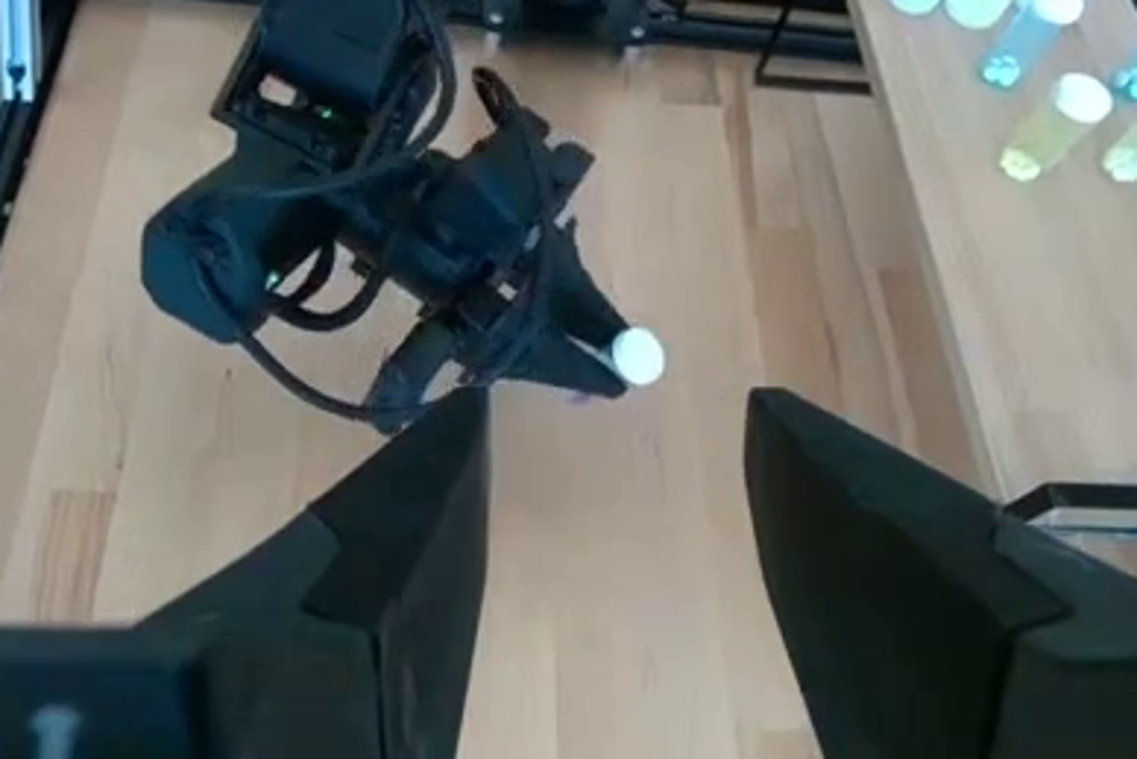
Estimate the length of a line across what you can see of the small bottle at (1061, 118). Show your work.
Actual size ~ 6.5 cm
Opposite edges: (1006, 174), (1097, 83)
Size in the image = sqrt((1097 - 1006)**2 + (174 - 83)**2) = 129 px
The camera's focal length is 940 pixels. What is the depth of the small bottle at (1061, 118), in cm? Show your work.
Distance = focal length * actual size / size in the image = 940 * 6.5 / 129 = 47.4 cm
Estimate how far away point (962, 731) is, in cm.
6.2
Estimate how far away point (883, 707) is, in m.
0.073
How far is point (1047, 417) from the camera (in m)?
0.435
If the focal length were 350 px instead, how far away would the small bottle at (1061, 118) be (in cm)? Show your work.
Distance = focal length * actual size / size in the image = 350 * 6.5 / 129 = 17.6 cm
